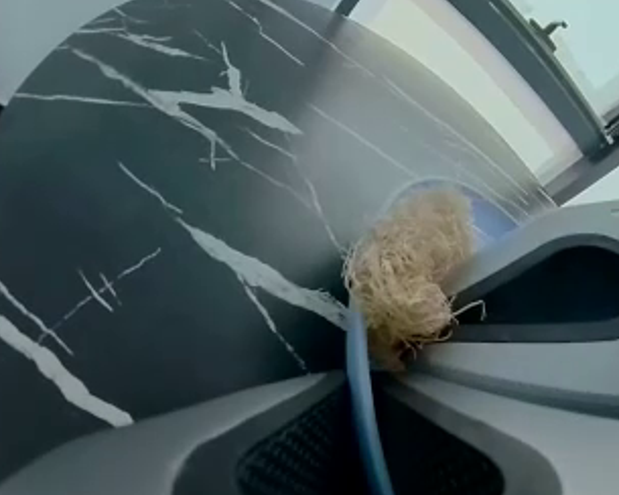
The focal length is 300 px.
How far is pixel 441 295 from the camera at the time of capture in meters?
0.100

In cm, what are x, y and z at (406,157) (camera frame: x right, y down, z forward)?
(8.2, -7.7, 24.5)

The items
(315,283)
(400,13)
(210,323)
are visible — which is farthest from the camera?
(400,13)

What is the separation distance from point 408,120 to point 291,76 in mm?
144

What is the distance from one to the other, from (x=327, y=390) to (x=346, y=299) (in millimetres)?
50

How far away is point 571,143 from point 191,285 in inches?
45.08

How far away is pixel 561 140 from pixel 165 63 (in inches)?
43.28

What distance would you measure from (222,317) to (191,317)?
1.1 cm

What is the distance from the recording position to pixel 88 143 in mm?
111

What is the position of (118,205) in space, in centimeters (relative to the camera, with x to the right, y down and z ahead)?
(-7.1, -1.4, 10.7)

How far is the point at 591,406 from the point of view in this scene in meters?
0.058

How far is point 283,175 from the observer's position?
0.158m

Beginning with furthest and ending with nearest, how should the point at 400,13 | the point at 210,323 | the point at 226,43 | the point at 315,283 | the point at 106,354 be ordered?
1. the point at 400,13
2. the point at 226,43
3. the point at 315,283
4. the point at 210,323
5. the point at 106,354

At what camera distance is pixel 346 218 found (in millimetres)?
166

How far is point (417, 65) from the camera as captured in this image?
1.524 feet

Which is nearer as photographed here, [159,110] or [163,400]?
[163,400]

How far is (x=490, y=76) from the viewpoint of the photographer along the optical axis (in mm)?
688

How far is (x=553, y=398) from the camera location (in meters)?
0.066

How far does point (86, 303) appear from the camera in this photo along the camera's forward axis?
0.285 ft

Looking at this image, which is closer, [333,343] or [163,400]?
[163,400]

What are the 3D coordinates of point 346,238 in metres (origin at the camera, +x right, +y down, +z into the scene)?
(0.019, -0.005, 0.158)

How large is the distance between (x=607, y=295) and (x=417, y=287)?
3.06 inches

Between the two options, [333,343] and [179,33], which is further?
[179,33]
